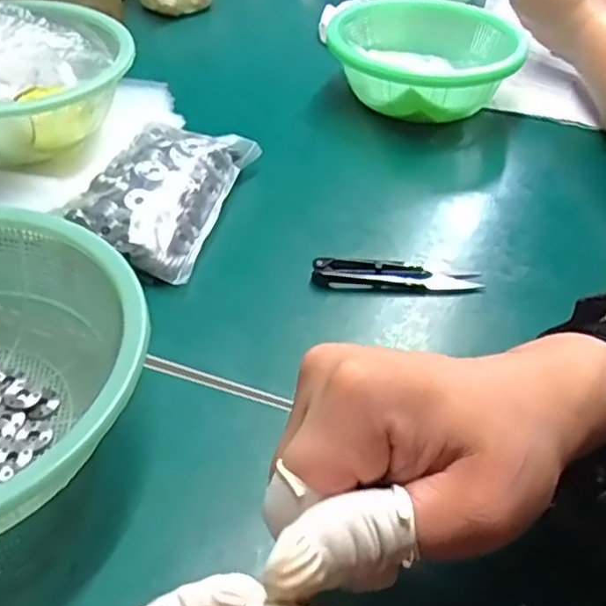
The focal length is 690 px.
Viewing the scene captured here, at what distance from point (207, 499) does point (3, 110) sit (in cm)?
29.6

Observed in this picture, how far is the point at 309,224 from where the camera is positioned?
0.468m

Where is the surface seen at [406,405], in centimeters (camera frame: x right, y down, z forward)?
(3.1, 3.1, 20.7)

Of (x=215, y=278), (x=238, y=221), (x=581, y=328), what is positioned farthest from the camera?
(x=238, y=221)

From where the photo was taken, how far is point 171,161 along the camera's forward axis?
460mm

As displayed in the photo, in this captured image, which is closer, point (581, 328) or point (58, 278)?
point (581, 328)

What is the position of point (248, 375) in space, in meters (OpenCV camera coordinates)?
(-0.029, 0.038, 0.366)

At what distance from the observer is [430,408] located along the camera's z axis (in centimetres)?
20.8

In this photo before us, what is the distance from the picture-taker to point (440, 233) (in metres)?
0.462

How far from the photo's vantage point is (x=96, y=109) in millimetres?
511

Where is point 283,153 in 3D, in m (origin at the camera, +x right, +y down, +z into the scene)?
(-0.015, -0.119, 0.556)

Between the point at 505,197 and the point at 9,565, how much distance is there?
0.387m

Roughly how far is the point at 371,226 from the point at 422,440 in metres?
0.280

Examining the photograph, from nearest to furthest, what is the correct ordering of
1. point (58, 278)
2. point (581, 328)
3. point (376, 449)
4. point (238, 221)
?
point (376, 449)
point (581, 328)
point (58, 278)
point (238, 221)

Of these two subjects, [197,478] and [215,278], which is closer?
[197,478]

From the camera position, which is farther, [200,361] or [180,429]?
[200,361]

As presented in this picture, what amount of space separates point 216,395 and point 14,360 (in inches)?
4.27

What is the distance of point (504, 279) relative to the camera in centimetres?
43.0

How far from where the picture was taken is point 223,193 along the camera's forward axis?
47.1 centimetres

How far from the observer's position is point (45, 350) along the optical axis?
369mm

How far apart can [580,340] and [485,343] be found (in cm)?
12.8

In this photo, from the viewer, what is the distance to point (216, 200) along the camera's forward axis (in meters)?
0.464

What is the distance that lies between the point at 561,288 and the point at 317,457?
0.284 metres
